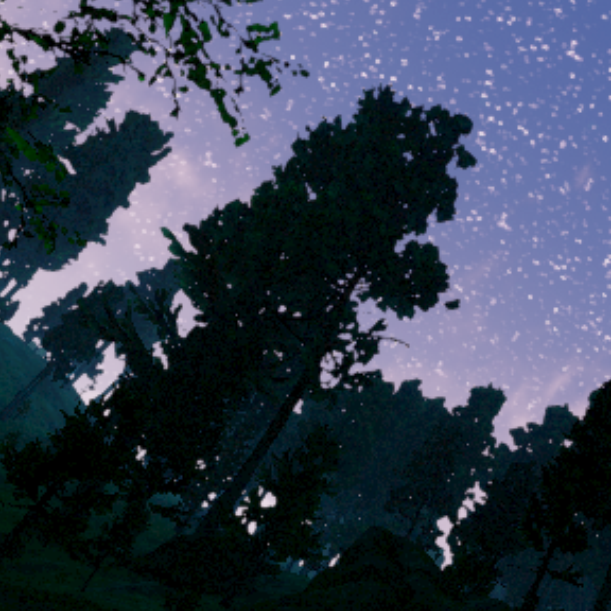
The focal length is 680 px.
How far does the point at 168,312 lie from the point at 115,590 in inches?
1467

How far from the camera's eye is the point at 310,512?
57445 mm

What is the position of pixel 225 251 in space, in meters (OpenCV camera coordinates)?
(-8.57, -5.67, 82.98)

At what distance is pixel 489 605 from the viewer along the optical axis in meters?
32.3

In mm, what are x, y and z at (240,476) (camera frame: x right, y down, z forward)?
(-6029, 16727, 65842)

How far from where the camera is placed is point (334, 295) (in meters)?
78.8

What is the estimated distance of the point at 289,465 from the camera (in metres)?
56.2

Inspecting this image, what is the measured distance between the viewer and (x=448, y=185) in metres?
79.9

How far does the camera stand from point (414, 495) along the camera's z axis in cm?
7555

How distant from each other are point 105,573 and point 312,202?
4407 centimetres

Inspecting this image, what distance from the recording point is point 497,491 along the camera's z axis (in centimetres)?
6767

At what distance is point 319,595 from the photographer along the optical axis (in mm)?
30812

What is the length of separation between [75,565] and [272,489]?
16712mm

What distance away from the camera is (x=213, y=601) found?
5305 centimetres

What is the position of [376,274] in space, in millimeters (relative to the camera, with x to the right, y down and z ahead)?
(7866, -2968, 73151)
